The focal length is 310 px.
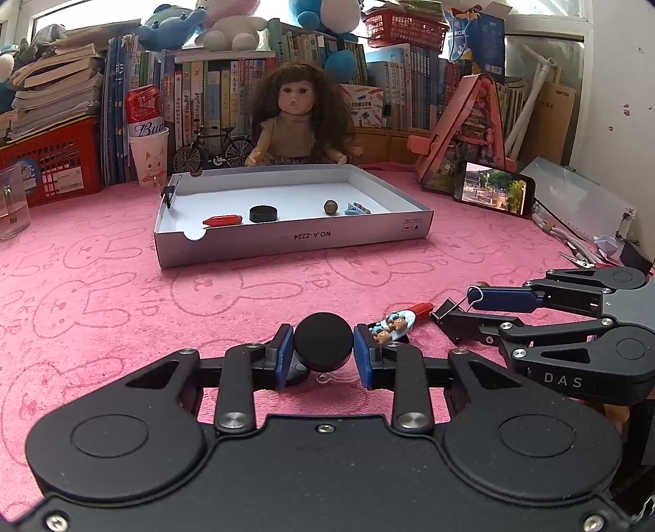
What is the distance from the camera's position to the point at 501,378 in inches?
3.03

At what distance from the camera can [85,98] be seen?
1.186 feet

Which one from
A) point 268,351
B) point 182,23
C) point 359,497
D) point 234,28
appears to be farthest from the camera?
point 234,28

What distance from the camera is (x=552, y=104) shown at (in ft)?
1.972

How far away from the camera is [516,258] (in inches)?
13.25

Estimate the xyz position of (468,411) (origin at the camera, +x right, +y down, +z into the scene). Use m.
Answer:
(0.033, 0.036, 0.059)

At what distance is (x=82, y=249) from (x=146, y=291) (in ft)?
0.468

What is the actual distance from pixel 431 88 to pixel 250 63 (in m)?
0.466

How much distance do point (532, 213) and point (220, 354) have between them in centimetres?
57.5

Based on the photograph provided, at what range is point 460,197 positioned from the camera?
0.511 metres

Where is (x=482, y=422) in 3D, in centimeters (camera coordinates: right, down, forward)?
(3.5, 3.6, 5.4)

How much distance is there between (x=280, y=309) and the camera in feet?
0.736

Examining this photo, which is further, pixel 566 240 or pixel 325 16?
pixel 325 16

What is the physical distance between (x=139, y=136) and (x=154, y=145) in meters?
0.034

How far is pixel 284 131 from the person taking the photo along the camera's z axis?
519mm

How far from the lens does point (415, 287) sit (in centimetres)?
26.7

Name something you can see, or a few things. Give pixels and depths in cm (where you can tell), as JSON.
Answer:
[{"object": "white box", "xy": [295, 240], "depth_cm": 29.2}, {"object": "black round cap", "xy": [324, 342], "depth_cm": 14.9}, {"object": "binder clip", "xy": [169, 195], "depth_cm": 33.9}, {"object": "pink cloth", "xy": [123, 295], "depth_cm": 21.5}, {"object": "small blue clip", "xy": [355, 210]}, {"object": "brown ball", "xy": [330, 207], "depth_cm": 39.5}]

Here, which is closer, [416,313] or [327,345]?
[327,345]
